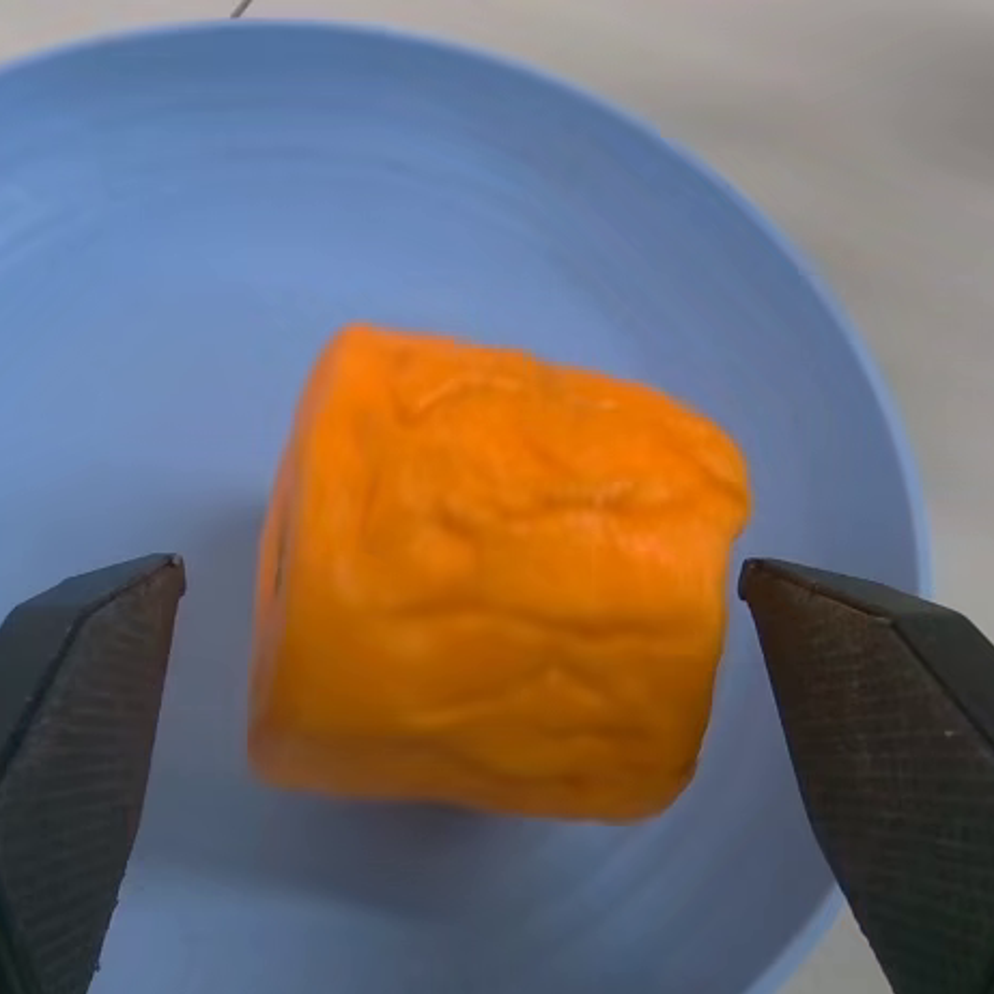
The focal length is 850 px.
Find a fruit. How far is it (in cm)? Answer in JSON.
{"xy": [493, 569], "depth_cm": 8.5}
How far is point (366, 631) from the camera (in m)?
0.08
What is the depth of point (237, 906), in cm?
11.6
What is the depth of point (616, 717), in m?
0.09
